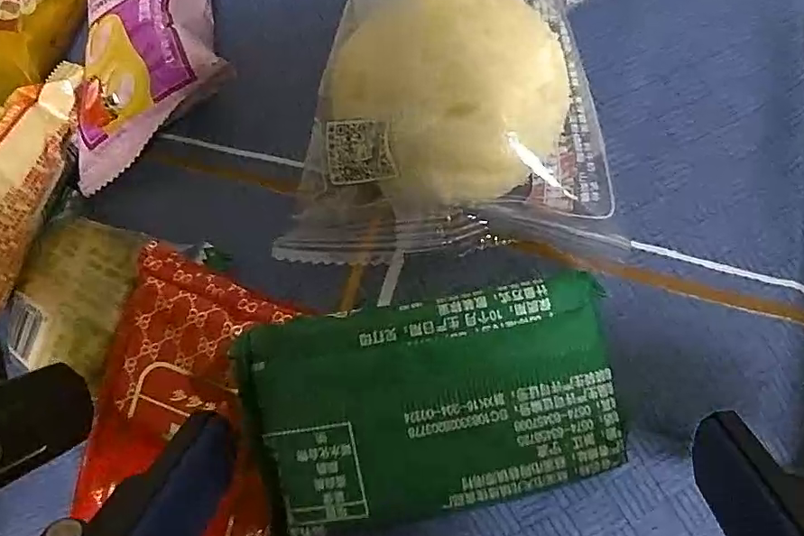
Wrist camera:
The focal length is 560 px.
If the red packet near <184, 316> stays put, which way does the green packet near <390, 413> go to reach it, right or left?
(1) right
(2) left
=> (2) left
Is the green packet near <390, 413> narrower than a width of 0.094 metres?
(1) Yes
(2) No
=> (1) Yes
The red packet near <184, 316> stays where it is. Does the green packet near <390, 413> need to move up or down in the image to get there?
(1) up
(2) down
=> (1) up
